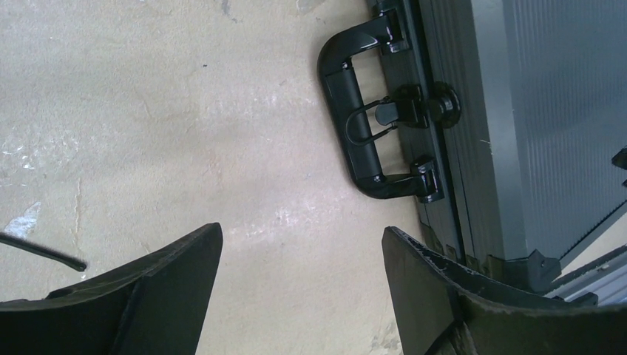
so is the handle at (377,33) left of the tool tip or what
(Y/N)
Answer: N
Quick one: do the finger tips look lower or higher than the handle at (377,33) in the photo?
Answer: lower
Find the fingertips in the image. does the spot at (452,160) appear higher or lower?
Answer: higher
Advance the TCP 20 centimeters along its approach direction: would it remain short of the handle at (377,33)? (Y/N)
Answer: N
